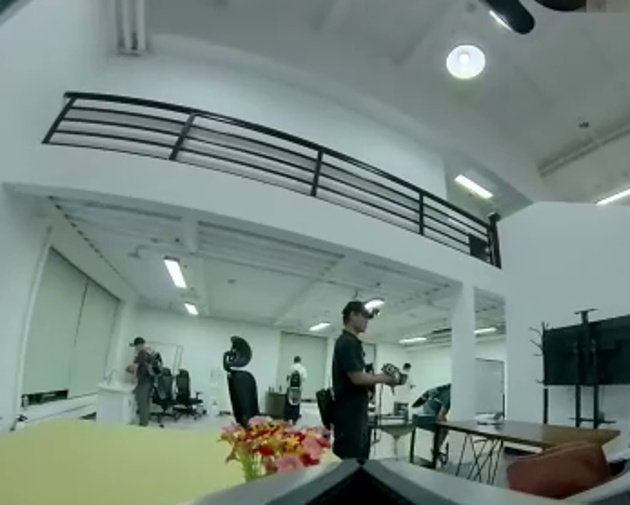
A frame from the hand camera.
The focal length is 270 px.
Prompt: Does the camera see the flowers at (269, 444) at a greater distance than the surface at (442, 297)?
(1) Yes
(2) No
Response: (2) No

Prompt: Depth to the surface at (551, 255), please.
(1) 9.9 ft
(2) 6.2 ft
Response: (1) 9.9 ft

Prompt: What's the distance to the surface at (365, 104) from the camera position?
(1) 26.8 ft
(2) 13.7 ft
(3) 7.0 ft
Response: (2) 13.7 ft

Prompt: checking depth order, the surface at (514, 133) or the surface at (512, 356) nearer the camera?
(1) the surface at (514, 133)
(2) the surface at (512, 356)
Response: (2) the surface at (512, 356)

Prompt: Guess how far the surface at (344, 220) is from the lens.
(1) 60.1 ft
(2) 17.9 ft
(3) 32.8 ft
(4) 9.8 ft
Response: (4) 9.8 ft

